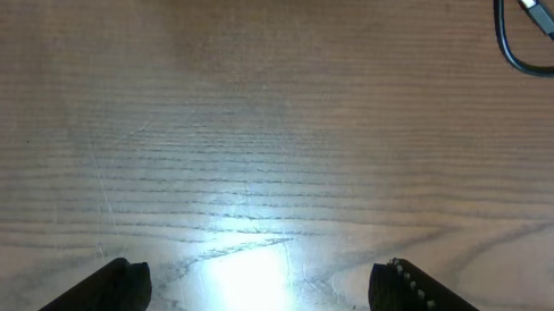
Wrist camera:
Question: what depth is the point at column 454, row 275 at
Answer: 27.4 centimetres

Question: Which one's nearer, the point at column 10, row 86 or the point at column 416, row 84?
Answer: The point at column 10, row 86

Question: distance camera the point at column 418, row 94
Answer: 22.9 centimetres

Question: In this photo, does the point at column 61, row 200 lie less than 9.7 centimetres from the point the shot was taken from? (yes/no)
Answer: No

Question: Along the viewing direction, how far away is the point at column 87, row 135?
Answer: 20.3 centimetres

